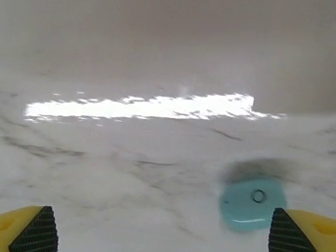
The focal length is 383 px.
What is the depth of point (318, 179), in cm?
12.3
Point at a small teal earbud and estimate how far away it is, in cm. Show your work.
Position in the image: (254, 203)
Edges: (220, 211), (285, 198)
Apparent size = √((285 - 220)² + (211 - 198)²) = 66 px
Real size ≈ 2.1 cm
Distance from the camera = focal length · real size / apparent size = 383 · 2.1 / 66 = 12.2 cm
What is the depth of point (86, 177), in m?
0.137
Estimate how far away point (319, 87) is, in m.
0.109
